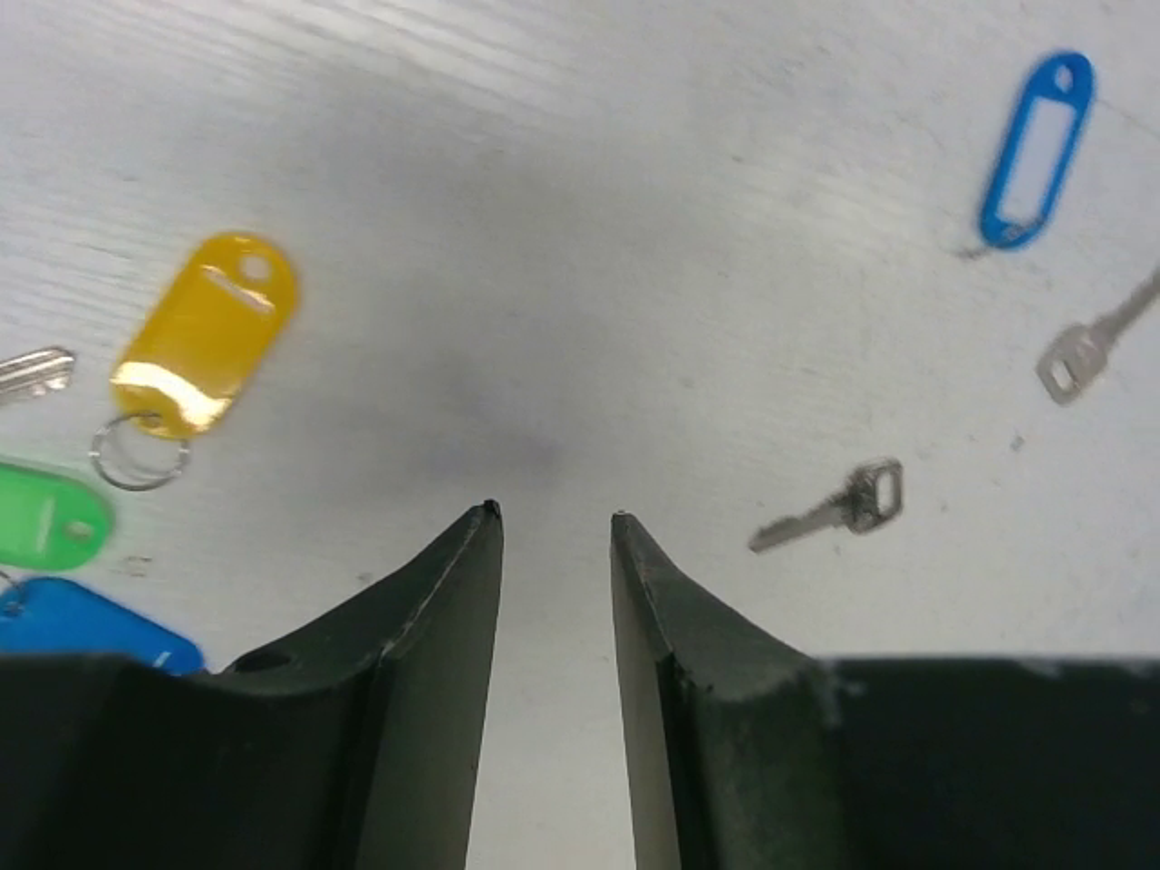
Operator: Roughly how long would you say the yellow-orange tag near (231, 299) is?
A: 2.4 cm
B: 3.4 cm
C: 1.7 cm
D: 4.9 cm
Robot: D
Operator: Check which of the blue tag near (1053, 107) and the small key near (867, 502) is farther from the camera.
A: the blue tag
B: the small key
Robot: B
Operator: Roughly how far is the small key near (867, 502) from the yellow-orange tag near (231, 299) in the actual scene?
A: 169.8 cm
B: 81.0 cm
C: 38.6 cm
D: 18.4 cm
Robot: D
